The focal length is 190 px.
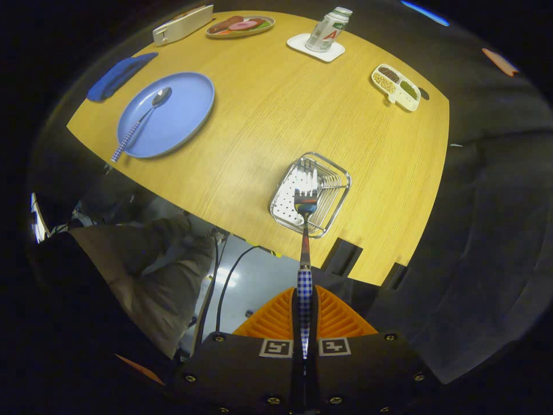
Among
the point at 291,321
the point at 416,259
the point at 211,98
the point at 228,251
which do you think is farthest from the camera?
the point at 228,251

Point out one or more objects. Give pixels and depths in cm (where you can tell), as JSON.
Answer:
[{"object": "fork", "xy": [305, 230]}, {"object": "folded blue cloth", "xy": [120, 75]}, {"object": "spoon", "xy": [141, 120]}, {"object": "wooden table", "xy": [279, 115], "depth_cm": 30.5}, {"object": "wire cutlery holder", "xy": [310, 194]}, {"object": "blue plate", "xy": [166, 114], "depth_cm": 27.4}]

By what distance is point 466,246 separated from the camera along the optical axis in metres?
0.393

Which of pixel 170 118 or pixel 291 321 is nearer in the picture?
pixel 291 321

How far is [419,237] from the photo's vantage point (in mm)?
351

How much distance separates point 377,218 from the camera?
0.335 m

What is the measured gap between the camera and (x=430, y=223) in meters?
0.529

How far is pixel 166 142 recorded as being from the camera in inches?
10.97

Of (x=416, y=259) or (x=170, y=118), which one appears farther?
(x=416, y=259)

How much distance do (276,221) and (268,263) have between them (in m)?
0.815

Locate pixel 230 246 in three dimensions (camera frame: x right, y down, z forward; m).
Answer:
(-0.270, 0.249, 1.037)

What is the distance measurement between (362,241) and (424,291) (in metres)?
0.461

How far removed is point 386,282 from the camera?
0.334 metres

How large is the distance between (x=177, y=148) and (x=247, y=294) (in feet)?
3.317

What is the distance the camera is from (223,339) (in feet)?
0.210

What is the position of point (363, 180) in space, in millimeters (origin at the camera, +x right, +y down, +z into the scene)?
(162, -60, 327)

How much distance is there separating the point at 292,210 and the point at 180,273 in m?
0.448

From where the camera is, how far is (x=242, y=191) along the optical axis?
12.06 inches
